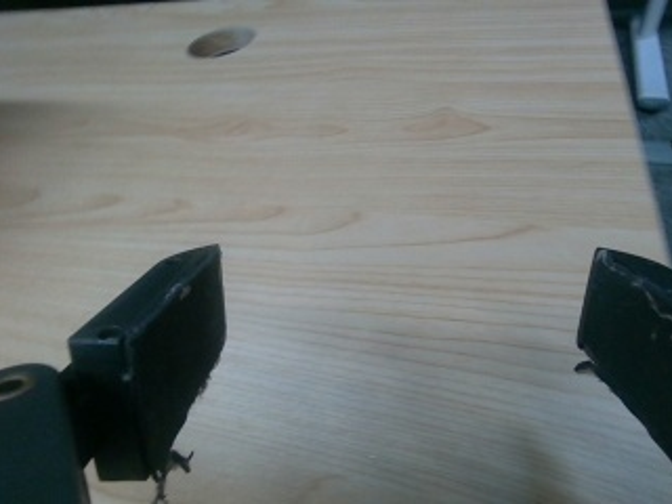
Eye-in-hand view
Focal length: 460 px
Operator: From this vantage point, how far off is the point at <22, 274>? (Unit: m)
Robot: Roughly 0.197 m.
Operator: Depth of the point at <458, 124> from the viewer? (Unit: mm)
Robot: Its depth is about 214 mm.
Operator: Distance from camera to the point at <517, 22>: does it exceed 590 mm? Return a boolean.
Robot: false
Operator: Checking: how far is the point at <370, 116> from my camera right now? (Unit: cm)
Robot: Approximately 23.1 cm.
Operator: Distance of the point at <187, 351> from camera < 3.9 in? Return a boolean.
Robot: true
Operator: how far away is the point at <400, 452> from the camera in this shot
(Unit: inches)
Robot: The point at <400, 452> sits about 4.8 in away.
